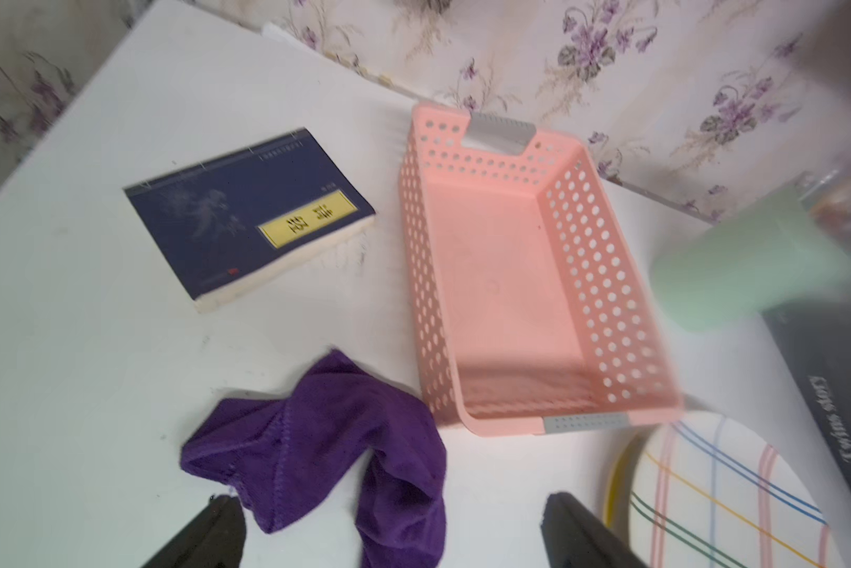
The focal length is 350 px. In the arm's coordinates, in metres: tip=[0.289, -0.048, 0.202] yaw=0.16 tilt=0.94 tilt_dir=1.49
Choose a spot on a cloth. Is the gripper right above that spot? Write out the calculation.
Cloth: pixel (336, 452)
Spot straight below the gripper: (318, 494)
Gap right in the image ≈ 0.009 m
Gap up in the image ≈ 0.025 m
Image right, in the arm's axes = (cos(yaw), sin(yaw)) = (cos(0.16), sin(0.16)) = (0.987, 0.159)
Image up, in the arm's axes = (-sin(yaw), cos(yaw)) = (-0.159, 0.987)
Move = gap right × image right + gap up × image up = 0.009 × (0.987, 0.159) + 0.025 × (-0.159, 0.987) = (0.005, 0.026) m
New position = tip + move = (0.289, -0.048) + (0.005, 0.026) = (0.294, -0.022) m
Length of the move = √(0.005² + 0.026²) = 0.026 m
Lined up (within 0.02 m)? 0.026 ≥ 0.02, so no
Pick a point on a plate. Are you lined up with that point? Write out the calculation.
Plate: pixel (716, 517)
Spot straight below the gripper: (318, 494)
Gap right in the image ≈ 0.353 m
Gap up in the image ≈ -0.021 m
Image right, in the arm's axes = (cos(yaw), sin(yaw)) = (cos(0.16), sin(0.16)) = (0.987, 0.159)
Image up, in the arm's axes = (-sin(yaw), cos(yaw)) = (-0.159, 0.987)
Move = gap right × image right + gap up × image up = 0.353 × (0.987, 0.159) + (-0.021) × (-0.159, 0.987) = (0.352, 0.035) m
New position = tip + move = (0.289, -0.048) + (0.352, 0.035) = (0.641, -0.013) m
Length of the move = √(0.352² + 0.035²) = 0.354 m
Lined up (within 0.02 m)? 0.354 ≥ 0.02, so no
